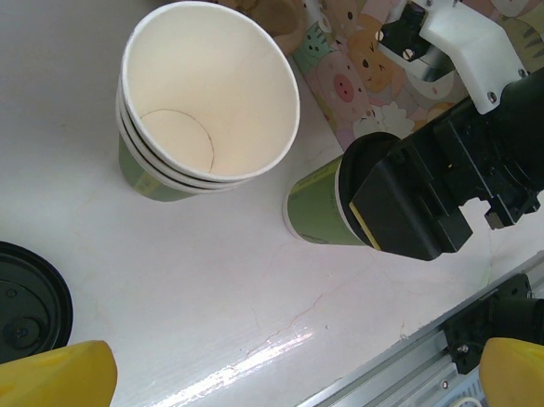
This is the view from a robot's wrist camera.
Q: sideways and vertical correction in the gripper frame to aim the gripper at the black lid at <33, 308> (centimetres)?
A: left 15.5 cm; down 6.7 cm
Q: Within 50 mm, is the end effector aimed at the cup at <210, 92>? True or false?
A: false
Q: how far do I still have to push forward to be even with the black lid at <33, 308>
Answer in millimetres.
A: 101 mm
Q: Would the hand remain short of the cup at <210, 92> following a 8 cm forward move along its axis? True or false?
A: true
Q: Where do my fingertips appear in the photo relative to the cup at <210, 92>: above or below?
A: below
